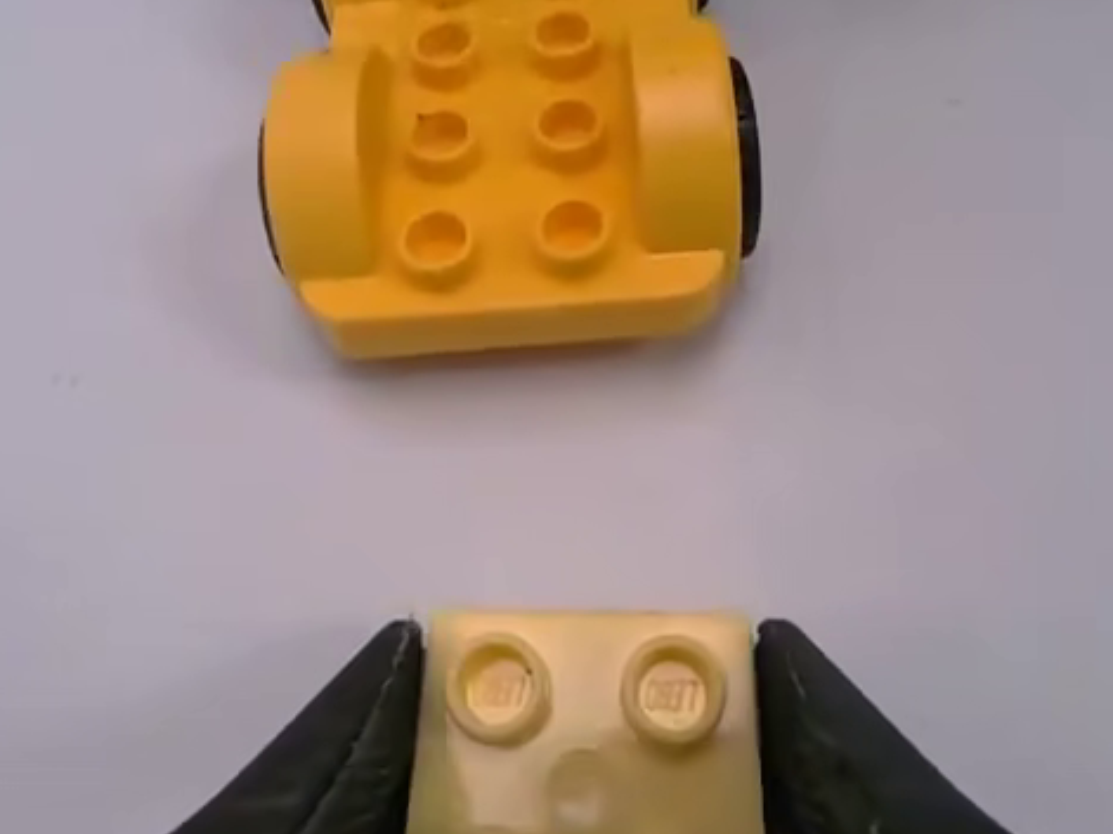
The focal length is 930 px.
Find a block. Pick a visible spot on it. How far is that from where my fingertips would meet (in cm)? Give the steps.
Where the fingertips would meet: pixel (585, 674), depth ≈ 9.5 cm
Block: pixel (589, 745), depth ≈ 8.4 cm
Ahead = object depth - fingertip depth = 8.4 - 9.5 = -1.1 cm
Right of the fingertips ≈ 0.0 cm
Down from the fingertips ≈ 0.2 cm
Straight-line distance = √(ahead² + right² + down²) = √((-1.1)² + 0.0² + 0.2²) = 1.1 cm
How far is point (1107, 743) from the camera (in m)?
0.099
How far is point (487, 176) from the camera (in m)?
0.116
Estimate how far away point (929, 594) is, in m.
0.108
